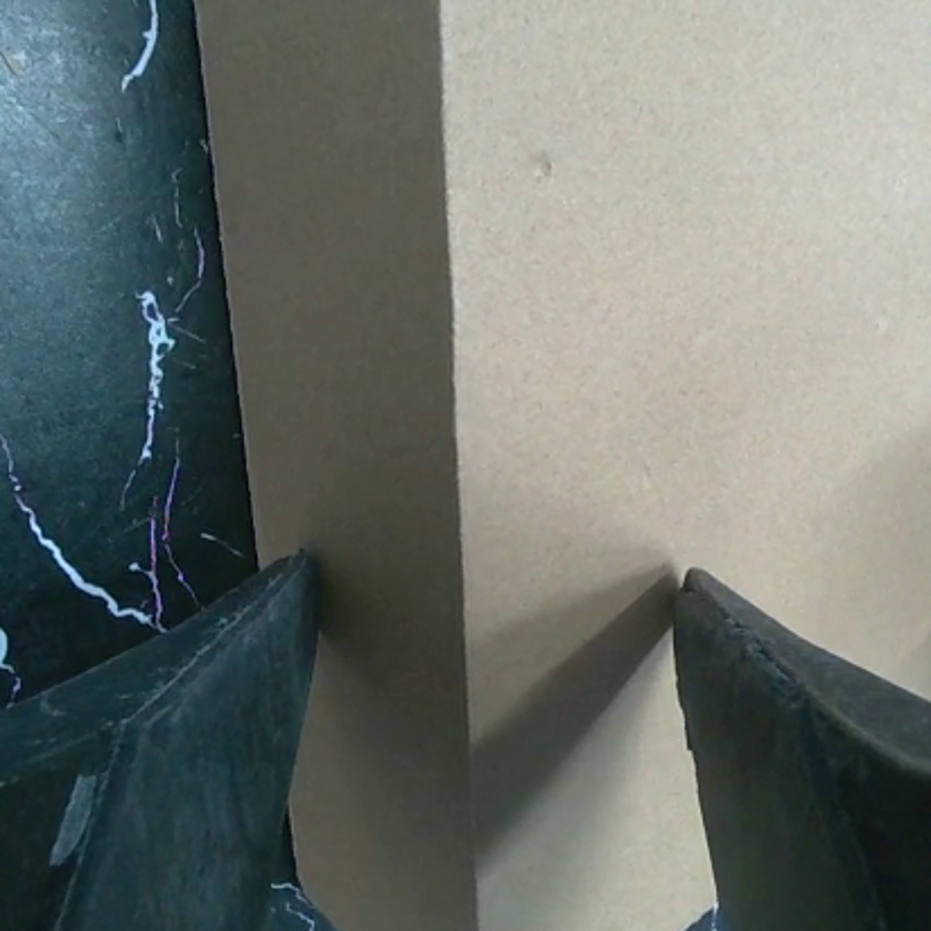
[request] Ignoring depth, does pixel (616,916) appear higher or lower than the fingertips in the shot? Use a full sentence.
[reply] In the shot, pixel (616,916) appears lower than the fingertips.
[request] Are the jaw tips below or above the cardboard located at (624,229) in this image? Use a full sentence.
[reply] In the image, the jaw tips are below the cardboard located at (624,229).
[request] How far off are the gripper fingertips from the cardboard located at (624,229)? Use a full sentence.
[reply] The straight-line distance between the gripper tips and the cardboard located at (624,229) is 6 cm.
